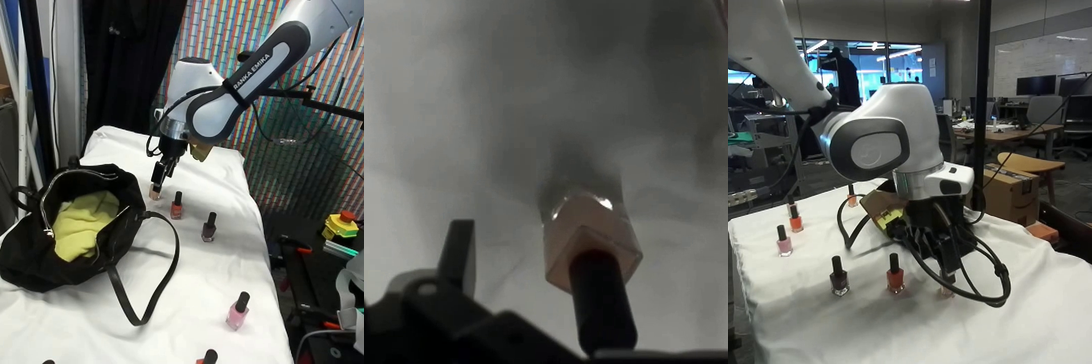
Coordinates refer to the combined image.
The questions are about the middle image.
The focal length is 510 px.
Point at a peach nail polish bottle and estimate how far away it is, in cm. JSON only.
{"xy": [588, 243], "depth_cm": 18.0}
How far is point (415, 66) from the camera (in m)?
0.193
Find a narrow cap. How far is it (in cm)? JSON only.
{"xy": [603, 303], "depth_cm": 15.6}
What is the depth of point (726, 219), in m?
0.216
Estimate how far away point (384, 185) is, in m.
0.216
